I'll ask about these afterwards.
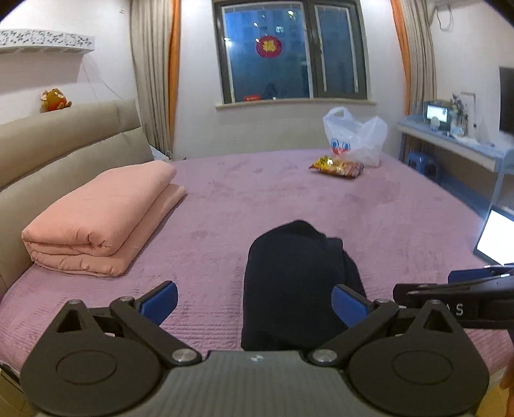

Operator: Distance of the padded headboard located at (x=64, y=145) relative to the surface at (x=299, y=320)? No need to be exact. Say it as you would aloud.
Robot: Four feet
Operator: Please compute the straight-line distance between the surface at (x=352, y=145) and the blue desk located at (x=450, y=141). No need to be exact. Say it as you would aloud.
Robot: Three feet
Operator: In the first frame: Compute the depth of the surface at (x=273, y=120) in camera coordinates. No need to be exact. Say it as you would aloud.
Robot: Seven feet
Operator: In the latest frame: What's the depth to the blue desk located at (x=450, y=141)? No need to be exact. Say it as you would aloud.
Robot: Four feet
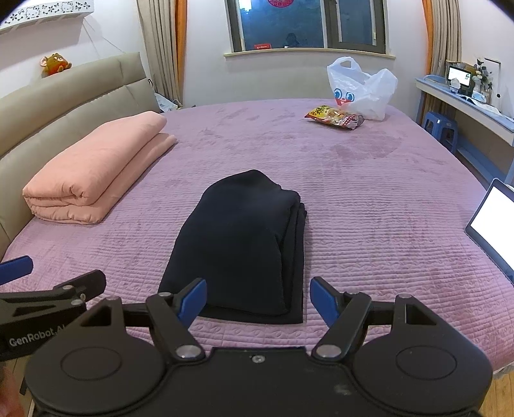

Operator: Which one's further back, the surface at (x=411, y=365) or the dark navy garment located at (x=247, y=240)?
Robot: The dark navy garment located at (x=247, y=240)
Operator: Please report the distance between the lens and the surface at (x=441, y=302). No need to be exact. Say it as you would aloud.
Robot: One foot
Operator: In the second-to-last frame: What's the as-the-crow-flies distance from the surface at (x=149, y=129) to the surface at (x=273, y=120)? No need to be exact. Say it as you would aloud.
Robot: Four feet
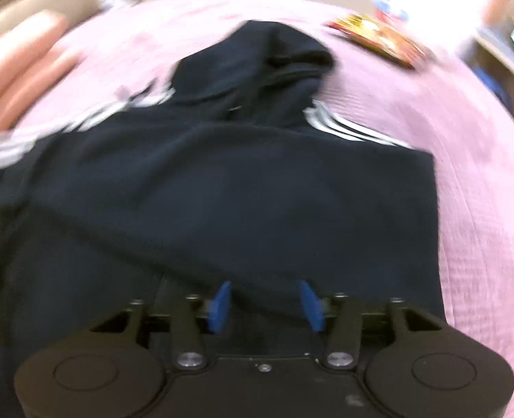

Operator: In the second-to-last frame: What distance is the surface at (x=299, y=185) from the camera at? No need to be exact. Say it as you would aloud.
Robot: Two feet
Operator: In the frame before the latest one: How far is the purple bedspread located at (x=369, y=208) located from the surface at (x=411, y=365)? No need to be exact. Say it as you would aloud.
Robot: Two feet
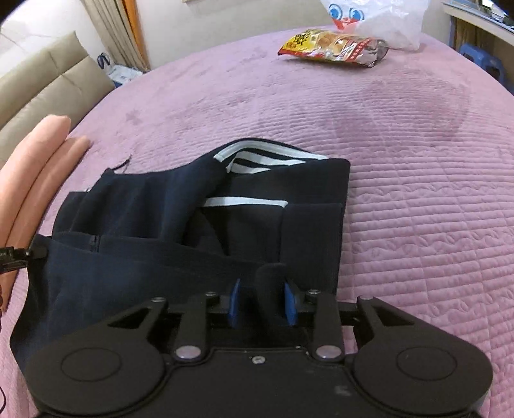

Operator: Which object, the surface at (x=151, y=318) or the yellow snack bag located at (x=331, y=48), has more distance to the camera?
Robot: The yellow snack bag located at (x=331, y=48)
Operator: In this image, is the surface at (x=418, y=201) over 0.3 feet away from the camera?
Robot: Yes
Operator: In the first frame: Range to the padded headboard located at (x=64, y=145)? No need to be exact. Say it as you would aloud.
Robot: Three feet
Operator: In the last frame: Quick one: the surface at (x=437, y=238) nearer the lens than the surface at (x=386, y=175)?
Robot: Yes
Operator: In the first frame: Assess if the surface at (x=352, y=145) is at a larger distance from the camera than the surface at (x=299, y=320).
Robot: Yes
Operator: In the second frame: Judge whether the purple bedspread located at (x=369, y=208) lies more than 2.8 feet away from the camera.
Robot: No
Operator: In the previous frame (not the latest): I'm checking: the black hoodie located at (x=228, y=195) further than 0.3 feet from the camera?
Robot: Yes
